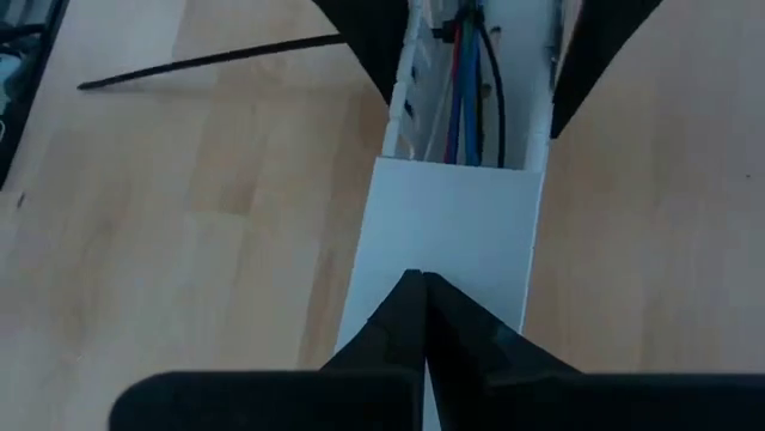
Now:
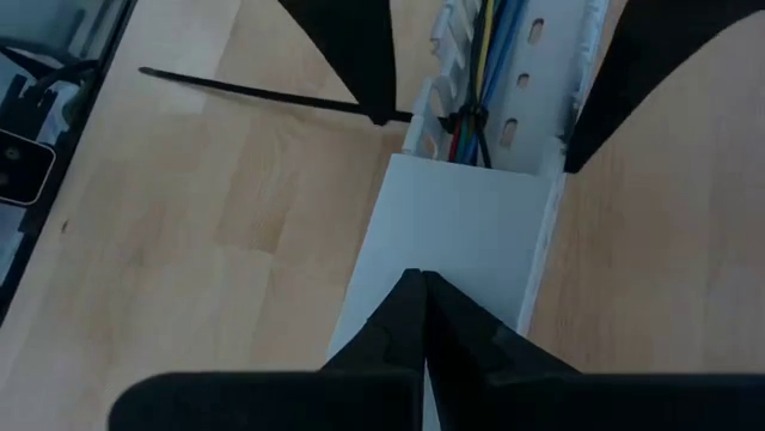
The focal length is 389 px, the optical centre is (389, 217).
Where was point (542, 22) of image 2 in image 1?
out of view
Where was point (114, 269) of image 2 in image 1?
[77, 244]
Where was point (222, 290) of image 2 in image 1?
[194, 258]
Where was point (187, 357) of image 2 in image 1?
[160, 327]
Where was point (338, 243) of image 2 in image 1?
[312, 205]
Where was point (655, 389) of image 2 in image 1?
on the gripper
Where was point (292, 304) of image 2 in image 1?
[266, 268]
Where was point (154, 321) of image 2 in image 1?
[124, 294]
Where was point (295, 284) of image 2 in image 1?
[269, 247]
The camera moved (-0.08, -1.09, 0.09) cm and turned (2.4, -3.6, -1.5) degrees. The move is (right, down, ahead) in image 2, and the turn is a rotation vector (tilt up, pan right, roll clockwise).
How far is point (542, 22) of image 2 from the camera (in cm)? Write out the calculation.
Same point in image 1: out of view, so can't triangulate
Depth ≈ 11.7 cm
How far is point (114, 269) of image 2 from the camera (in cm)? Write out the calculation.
Same point in image 1: (77, 244)
Lens distortion: small
With the camera's turn undone = (77, 244) rotated by (-2.4, 3.6, 1.5) degrees = (114, 251)
Parallax in y = 251 − 269 = -18 px
Pixels from centre = 251 − 217 = 34 px
Depth = (focal length × move down − pixels from centre × move ahead) / parallax = (389 × (-1.09) − 34 × 0.09) / (-18) = (-424.01 − 3.06) / (-18) = -427.07 / (-18) = 23.7 cm
